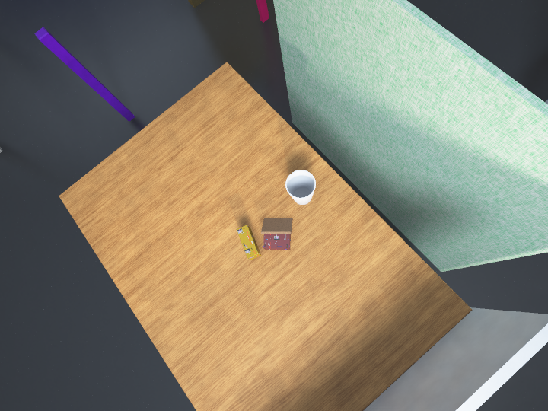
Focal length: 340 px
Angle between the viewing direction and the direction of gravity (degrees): 17
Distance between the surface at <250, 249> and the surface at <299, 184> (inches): 9.8
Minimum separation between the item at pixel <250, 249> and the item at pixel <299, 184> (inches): 6.1
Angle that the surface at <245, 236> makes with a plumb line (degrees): 90
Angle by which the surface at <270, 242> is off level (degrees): 0
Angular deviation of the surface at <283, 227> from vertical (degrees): 48
